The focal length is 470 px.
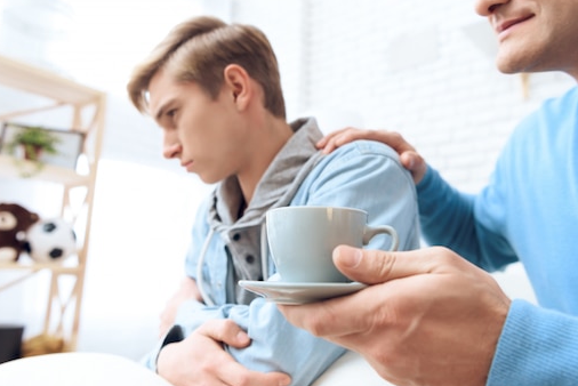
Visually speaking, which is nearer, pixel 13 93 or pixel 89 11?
pixel 13 93

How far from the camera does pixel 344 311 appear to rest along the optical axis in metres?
0.39

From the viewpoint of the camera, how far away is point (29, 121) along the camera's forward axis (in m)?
2.14

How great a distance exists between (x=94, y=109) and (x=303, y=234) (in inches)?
85.3

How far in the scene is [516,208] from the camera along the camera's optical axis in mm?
947

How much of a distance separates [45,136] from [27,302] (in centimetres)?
74

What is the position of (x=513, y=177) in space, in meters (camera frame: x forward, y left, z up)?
(0.98, -0.47, 0.03)

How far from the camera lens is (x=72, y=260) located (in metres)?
2.13

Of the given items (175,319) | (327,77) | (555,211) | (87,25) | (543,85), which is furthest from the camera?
(327,77)

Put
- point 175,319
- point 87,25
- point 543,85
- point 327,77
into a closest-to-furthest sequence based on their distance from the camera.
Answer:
point 175,319
point 543,85
point 87,25
point 327,77

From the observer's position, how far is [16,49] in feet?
7.06

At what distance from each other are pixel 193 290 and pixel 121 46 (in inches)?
74.5

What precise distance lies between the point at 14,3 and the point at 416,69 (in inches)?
79.0

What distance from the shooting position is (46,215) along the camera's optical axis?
2126 mm

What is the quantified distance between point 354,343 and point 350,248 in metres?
0.10

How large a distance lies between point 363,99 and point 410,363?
2494 mm

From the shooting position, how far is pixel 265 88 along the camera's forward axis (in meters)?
1.17

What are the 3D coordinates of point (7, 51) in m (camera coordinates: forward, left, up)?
(2.12, 1.26, 0.63)

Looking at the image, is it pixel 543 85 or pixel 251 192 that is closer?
pixel 251 192

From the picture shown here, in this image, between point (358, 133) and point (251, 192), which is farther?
point (251, 192)

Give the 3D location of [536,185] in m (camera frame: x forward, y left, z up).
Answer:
(0.90, -0.48, 0.01)

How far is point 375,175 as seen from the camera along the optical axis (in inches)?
30.1

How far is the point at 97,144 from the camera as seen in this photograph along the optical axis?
76.4 inches
